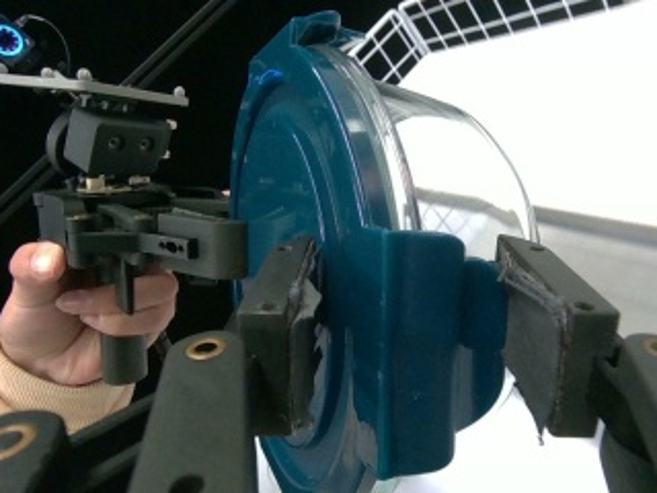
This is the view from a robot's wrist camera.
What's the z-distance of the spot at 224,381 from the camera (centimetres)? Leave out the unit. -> 5.9
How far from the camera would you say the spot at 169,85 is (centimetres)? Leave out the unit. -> 105.3
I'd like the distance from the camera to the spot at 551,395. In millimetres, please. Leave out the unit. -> 69
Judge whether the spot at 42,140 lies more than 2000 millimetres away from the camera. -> No
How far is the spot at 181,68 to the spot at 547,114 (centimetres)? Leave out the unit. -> 83.8
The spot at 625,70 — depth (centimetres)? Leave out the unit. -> 48.5
